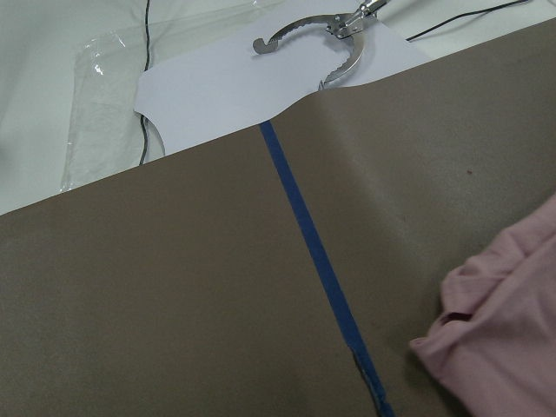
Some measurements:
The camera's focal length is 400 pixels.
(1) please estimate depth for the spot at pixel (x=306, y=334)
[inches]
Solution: Around 9.7 in.
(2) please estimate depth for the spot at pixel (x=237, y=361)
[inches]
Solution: Around 9.6 in.
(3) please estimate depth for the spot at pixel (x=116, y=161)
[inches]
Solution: Around 19.6 in.
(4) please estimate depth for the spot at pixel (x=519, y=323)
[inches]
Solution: Around 9.0 in.
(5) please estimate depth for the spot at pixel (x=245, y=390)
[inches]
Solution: Around 9.3 in.
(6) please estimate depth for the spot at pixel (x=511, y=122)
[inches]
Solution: Around 11.9 in.
